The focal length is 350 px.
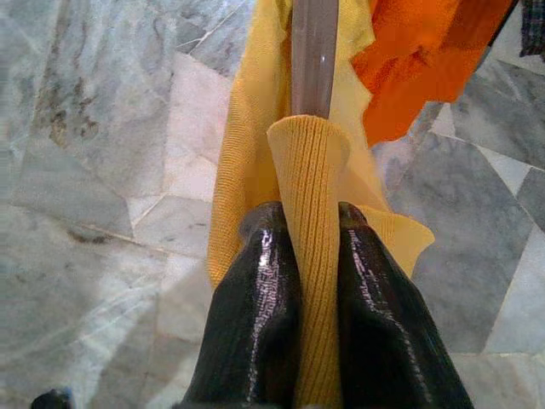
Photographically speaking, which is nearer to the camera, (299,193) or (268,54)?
(299,193)

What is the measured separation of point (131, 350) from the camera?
0.632 m

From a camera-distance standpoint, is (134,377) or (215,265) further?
(134,377)

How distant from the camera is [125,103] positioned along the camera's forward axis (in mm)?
803

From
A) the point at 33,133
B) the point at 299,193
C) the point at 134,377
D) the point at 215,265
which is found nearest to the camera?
the point at 299,193

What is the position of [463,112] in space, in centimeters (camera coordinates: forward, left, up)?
(88.0, -49.1, 22.8)

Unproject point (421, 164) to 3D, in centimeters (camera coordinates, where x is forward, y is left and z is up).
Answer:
(82.0, -35.5, 8.7)

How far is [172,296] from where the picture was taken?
0.669m

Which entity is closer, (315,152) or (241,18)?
(315,152)

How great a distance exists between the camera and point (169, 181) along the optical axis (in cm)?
74.6

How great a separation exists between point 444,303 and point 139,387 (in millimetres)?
624

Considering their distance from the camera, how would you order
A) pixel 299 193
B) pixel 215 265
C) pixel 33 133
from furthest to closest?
1. pixel 33 133
2. pixel 215 265
3. pixel 299 193

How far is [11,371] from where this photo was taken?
0.607 m

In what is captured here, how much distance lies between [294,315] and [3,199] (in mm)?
861

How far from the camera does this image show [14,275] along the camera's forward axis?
2.164 feet

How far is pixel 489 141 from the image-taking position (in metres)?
0.858

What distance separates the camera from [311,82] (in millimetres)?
91

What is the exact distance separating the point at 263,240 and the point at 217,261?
34 millimetres

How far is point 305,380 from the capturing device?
0.192 ft

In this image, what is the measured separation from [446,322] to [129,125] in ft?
2.672

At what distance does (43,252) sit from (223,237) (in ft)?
2.416

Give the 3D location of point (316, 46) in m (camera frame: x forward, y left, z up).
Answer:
(0.092, -0.012, 0.041)

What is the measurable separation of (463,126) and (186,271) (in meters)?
0.756
